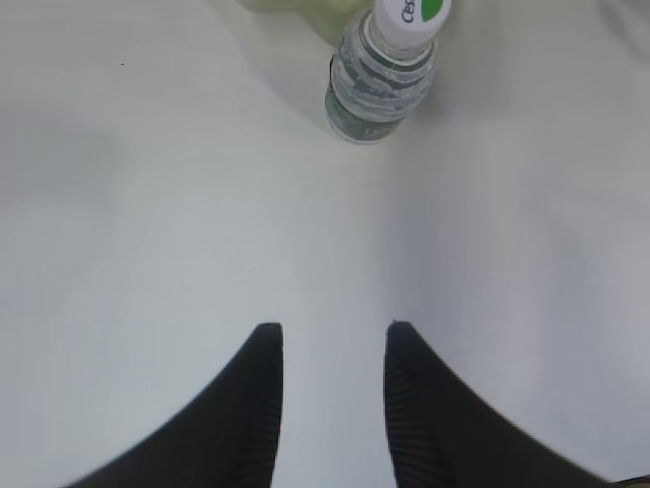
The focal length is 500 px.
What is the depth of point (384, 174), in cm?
39.4
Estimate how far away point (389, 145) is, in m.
0.395
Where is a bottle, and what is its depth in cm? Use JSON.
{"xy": [384, 61], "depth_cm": 25.3}
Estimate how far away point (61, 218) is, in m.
0.380
